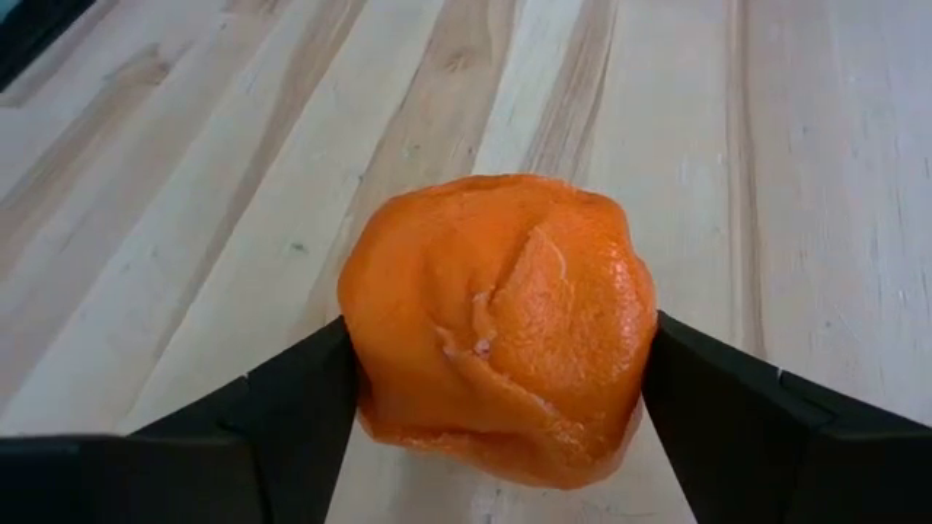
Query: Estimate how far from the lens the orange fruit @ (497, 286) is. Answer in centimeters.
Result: Looks like 9 cm.
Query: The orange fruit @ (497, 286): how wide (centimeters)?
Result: About 6 cm across.
